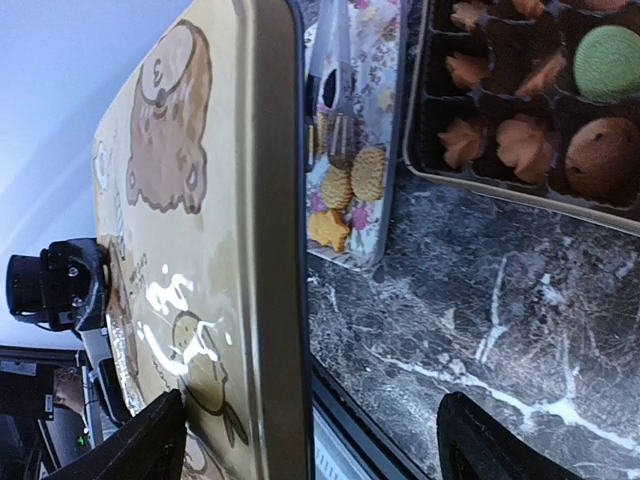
The lid near (x=198, y=172) should sit in the middle of the final image. Adding canvas is not allowed, only trimming: which side, right or left? right
Reading the objects left to right like words in a sentence, does the lid near (x=198, y=172) come before or after the round cookie near (x=370, y=162)? before
In the camera image, with column numbers increasing rightward, does the round cookie near (x=370, y=162) have a smaller or larger column number than the gripper? larger
